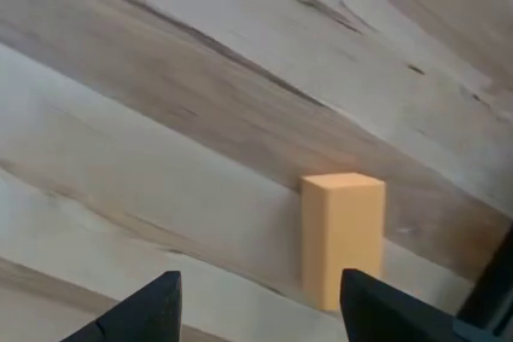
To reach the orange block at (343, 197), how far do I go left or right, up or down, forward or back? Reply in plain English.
Move the gripper 4.1 centimetres right, 0.3 centimetres up and 7.1 centimetres forward.
